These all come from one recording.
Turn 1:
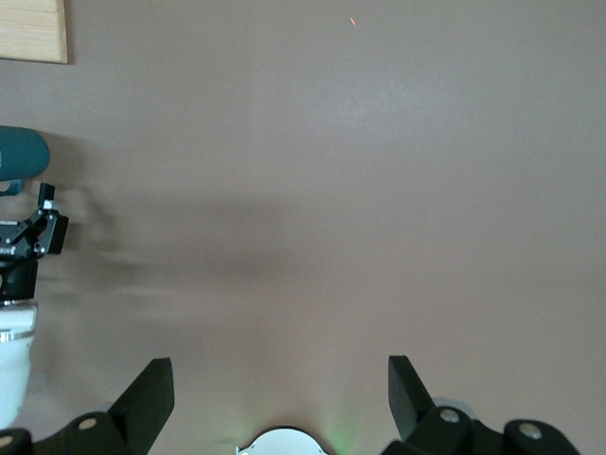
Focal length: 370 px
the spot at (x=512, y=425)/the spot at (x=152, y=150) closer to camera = spot at (x=512, y=425)
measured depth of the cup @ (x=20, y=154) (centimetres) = 50.9
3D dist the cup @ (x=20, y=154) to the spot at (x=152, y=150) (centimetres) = 17.4
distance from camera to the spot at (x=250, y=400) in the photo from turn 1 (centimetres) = 66.6
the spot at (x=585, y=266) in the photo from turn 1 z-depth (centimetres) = 59.9
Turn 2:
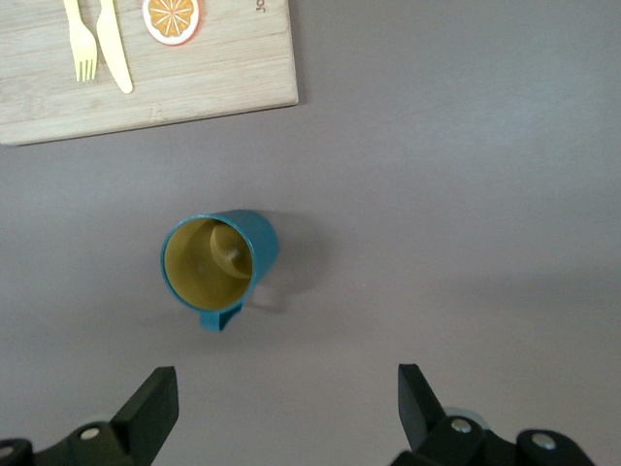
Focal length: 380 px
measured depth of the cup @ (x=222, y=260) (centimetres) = 39.0
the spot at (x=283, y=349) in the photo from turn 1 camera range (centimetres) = 64.1
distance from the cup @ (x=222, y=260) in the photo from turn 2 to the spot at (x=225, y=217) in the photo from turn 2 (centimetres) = 10.8
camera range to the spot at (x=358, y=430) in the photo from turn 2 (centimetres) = 40.4
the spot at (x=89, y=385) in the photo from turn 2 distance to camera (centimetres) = 43.8
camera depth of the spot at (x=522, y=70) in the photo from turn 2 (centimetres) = 33.8
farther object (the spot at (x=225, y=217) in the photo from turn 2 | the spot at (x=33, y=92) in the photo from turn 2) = spot at (x=33, y=92) in the photo from turn 2
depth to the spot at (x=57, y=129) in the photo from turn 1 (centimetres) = 56.0
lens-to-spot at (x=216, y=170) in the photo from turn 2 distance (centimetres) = 38.5
